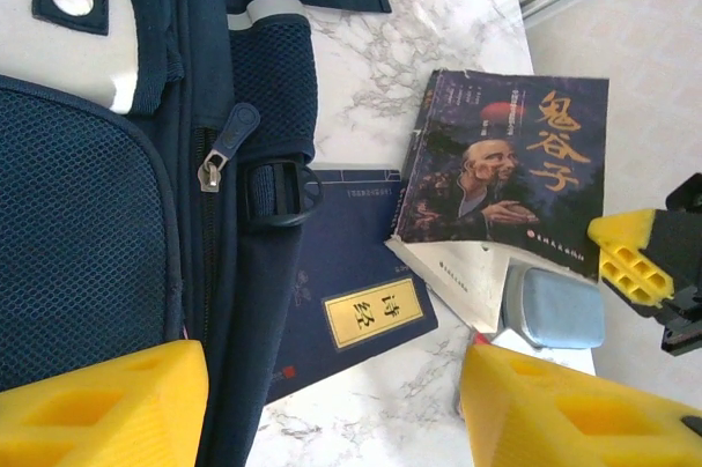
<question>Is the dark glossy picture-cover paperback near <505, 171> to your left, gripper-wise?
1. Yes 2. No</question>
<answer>2.</answer>
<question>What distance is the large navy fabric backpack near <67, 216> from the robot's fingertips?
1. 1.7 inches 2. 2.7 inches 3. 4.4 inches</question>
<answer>3.</answer>
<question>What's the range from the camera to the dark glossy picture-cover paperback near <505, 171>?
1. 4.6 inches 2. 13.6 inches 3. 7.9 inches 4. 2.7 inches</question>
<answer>2.</answer>
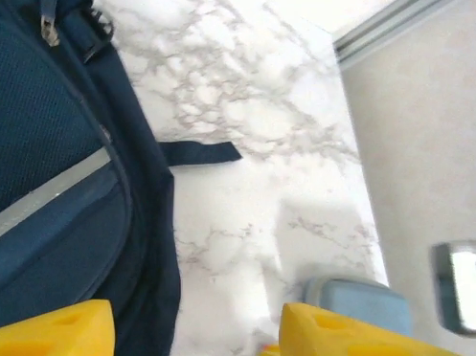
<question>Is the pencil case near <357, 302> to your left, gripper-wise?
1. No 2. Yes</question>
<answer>1.</answer>
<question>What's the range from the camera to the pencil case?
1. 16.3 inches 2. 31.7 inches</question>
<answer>1.</answer>
